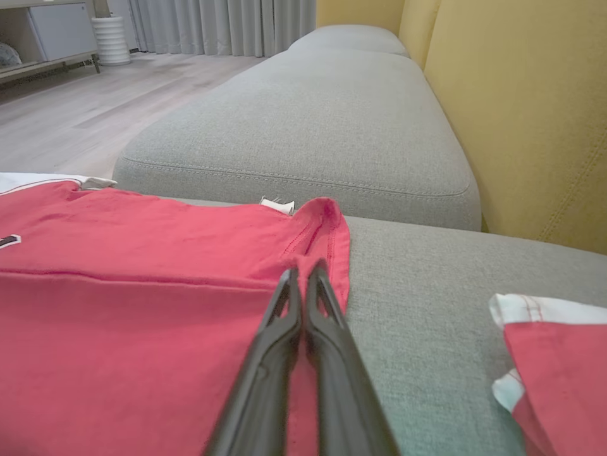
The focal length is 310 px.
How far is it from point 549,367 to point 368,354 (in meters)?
0.074

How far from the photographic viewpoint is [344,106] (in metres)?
0.573

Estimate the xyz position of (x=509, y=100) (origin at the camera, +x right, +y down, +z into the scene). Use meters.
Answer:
(0.306, -0.190, 0.473)

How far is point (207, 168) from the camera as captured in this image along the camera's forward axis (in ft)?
1.419

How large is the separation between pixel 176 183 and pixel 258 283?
31.8cm

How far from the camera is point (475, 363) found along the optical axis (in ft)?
0.499

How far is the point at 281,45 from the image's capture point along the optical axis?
3.187 m

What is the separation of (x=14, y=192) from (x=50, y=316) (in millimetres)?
191

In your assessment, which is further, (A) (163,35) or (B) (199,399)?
(A) (163,35)

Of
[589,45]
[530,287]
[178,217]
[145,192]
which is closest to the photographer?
[530,287]

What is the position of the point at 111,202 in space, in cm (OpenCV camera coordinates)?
(-16.2, -2.2, 26.1)

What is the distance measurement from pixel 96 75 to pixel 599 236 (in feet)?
10.179

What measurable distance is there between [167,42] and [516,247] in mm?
3971

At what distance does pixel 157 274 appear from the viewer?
0.568 ft

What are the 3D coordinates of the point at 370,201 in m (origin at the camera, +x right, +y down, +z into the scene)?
(0.085, -0.033, 0.401)

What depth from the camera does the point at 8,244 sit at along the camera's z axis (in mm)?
198

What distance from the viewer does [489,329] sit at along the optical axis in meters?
0.172

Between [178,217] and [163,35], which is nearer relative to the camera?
[178,217]

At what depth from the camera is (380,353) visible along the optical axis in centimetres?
15.3

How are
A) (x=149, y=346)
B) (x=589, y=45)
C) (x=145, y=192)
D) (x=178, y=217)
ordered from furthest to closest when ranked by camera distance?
(x=145, y=192), (x=589, y=45), (x=178, y=217), (x=149, y=346)

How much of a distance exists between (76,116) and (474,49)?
1.846m

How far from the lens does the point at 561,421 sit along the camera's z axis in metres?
0.099

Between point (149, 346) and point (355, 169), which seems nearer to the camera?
point (149, 346)
